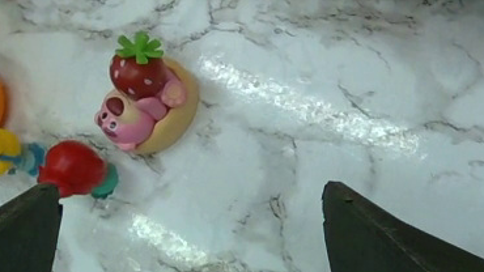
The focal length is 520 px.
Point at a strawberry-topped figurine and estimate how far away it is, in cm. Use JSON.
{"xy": [144, 117], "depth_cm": 29.5}
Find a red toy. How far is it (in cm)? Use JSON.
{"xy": [73, 166], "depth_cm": 29.3}
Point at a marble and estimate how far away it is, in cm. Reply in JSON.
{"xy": [466, 110], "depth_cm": 24.8}
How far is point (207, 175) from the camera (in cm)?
30.3
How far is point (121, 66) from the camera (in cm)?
27.8
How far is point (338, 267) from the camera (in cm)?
12.9
